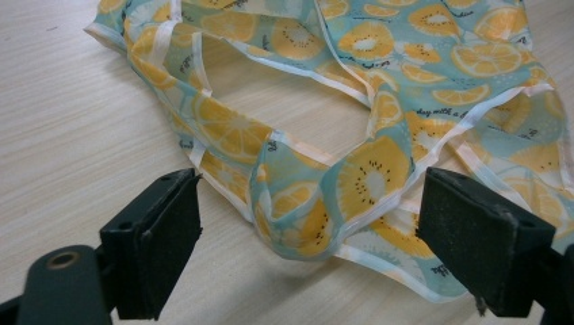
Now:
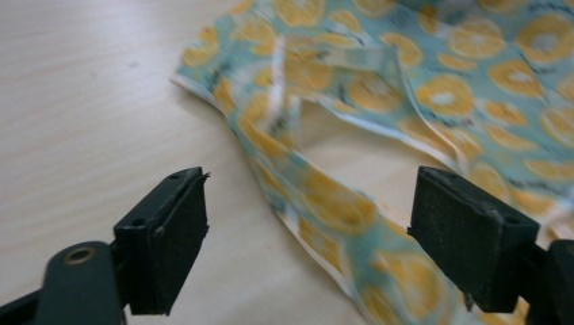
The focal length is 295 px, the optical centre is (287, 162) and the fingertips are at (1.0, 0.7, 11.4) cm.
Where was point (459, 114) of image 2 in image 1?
[379, 57]
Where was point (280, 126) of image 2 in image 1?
[187, 65]
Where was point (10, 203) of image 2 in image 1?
out of view
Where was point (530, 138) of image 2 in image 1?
[440, 73]
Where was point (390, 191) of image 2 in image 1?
[302, 127]
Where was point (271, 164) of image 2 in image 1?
[168, 99]
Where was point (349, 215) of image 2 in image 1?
[250, 144]
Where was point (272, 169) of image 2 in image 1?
[171, 106]
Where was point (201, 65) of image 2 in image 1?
[114, 9]
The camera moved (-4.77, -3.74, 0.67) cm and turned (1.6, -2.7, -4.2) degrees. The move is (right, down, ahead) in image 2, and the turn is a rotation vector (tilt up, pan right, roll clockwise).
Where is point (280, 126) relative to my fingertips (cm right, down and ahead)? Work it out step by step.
Same point in image 1: (187, 65)
Lens distortion: small
With the camera's turn undone = (187, 65) rotated by (-1.6, 2.7, 4.2) degrees = (210, 69)
Shift in x = 210 − 280 = -70 px
Pixels from centre = 210 − 287 = -77 px
Depth = (focal length × move right − pixels from centre × move ahead) ÷ shift = (295 × (-4.77) − (-77) × 0.67) ÷ (-70) = (-1407.15 − (-51.59)) ÷ (-70) = -1355.56 ÷ (-70) = 19.4 cm
Right of the camera = (x − centre x) × depth ÷ focal length = (280 − 287) × 19.4 ÷ 295 = -0.5 cm
Down from the camera = (y − centre y) × depth ÷ focal length = (126 − 162) × 19.4 ÷ 295 = -2.4 cm
From the fingertips = (right, down, depth) − fingertips = (-0.5, -2.4, 19.4) − (1.0, 0.7, 11.4) = (-1.5, -3.1, 8.0) cm
Would closing now pinch that exact spot? no
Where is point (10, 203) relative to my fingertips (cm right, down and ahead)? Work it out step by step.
Same point in image 1: out of view, so can't triangulate
Depth by eye ≈ 17.5 cm
Right of the camera ≈ -16.6 cm
Down from the camera ≈ 2.5 cm
From the fingertips = (right, down, depth) − fingertips = (-16.6, 2.5, 17.5) − (1.0, 0.7, 11.4) = (-17.6, 1.8, 6.1) cm
Would closing now pinch that exact spot? no
